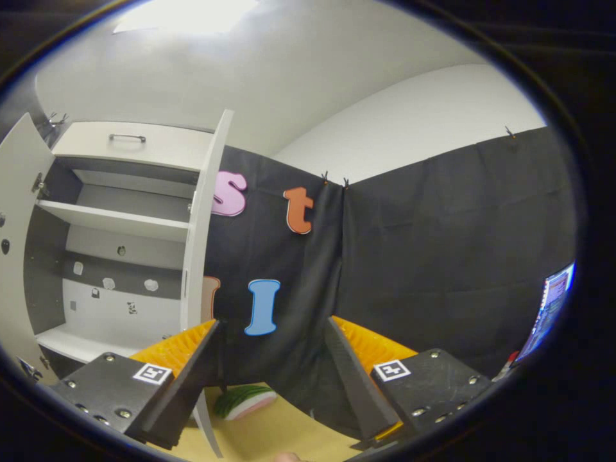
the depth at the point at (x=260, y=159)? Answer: approximately 38.9 inches
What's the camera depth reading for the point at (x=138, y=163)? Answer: approximately 13.9 inches
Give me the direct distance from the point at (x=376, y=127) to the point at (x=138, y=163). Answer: approximately 58.1 inches
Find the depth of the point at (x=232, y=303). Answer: approximately 29.3 inches
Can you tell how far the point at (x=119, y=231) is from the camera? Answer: approximately 18.5 inches
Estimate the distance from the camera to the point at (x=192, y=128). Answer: approximately 17.9 inches
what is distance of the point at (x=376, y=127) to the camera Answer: approximately 50.6 inches
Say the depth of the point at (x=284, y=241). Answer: approximately 36.6 inches
